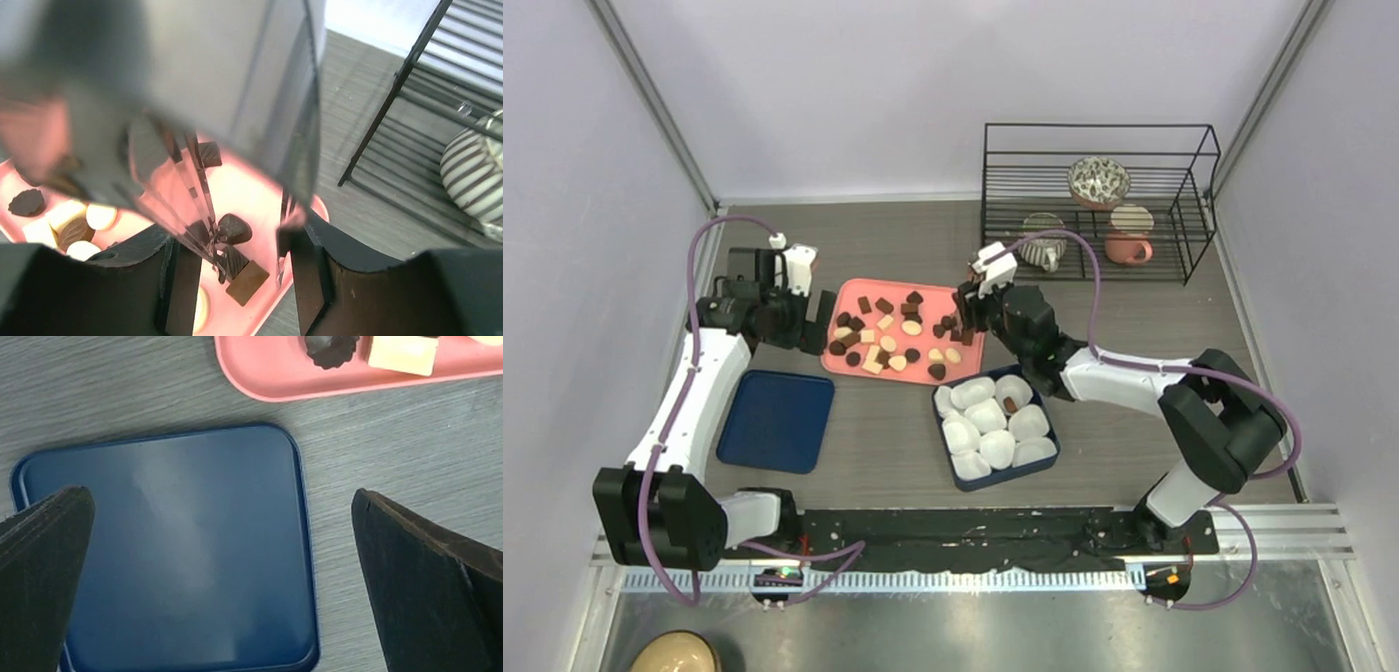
Horizontal alignment with the dark blue flat tray seen at column 171, row 556 requires moving which way, left or right?
left
With 2 centimetres more along my pointing direction, would I still be short of the dark blue flat tray seen at column 171, row 556? (Y/N)
Y
